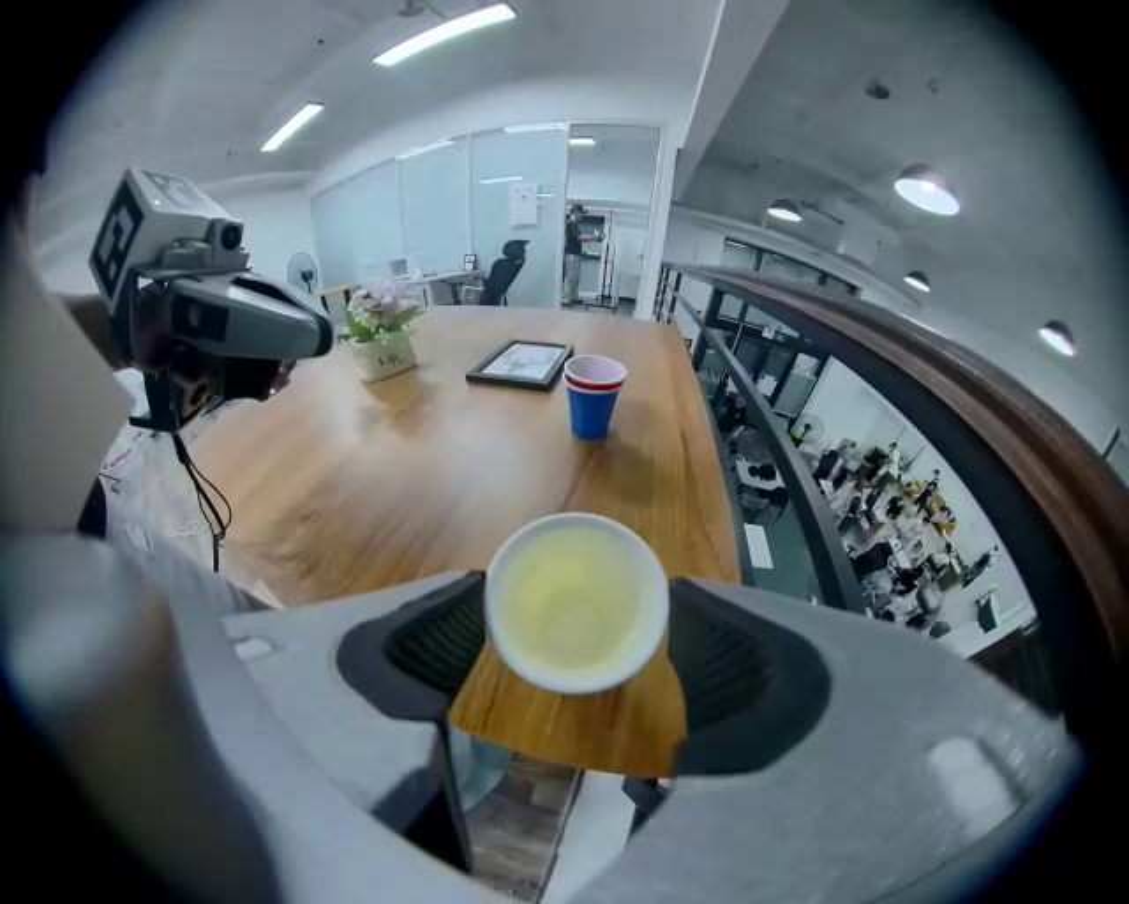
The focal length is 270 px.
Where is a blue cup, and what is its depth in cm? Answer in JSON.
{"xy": [591, 412], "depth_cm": 31.4}
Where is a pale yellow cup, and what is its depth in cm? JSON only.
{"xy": [577, 608], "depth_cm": 9.9}
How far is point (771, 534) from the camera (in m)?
2.91
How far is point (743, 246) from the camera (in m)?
4.22
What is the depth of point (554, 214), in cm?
234.7
